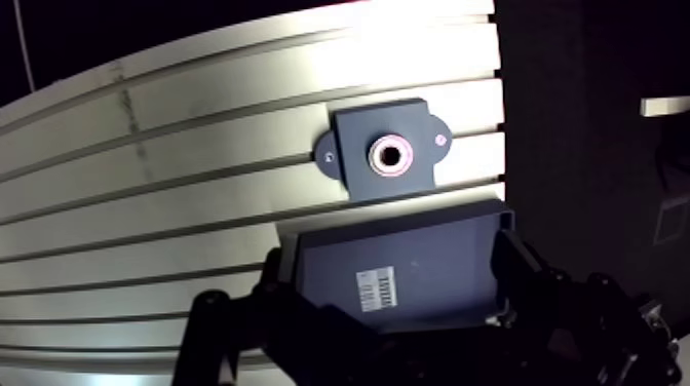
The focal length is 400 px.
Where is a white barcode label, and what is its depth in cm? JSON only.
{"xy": [378, 290], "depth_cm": 38.5}
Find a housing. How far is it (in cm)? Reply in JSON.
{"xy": [354, 175], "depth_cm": 31.8}
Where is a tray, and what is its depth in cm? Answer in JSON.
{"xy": [442, 252], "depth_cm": 37.2}
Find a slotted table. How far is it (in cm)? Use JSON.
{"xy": [154, 154], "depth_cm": 33.0}
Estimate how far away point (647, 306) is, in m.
1.629
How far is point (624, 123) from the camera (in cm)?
129.4
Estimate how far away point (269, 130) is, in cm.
32.7
